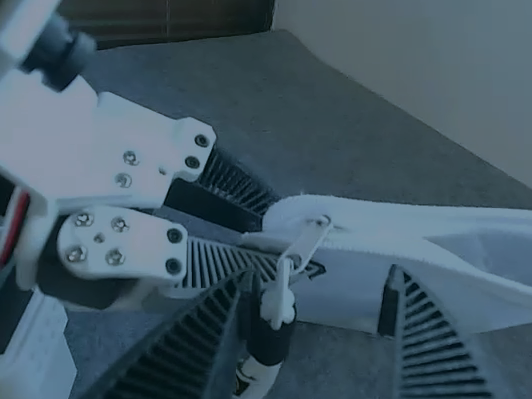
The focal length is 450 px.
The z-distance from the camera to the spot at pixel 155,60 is 640 mm.
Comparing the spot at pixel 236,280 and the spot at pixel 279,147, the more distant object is the spot at pixel 279,147.
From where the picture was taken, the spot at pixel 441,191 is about 476 mm away.
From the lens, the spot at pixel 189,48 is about 686 mm away.
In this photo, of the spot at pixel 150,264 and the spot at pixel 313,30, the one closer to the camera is the spot at pixel 150,264.
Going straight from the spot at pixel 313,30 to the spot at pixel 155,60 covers 261 mm.
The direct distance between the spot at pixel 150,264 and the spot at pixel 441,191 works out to 403 mm.
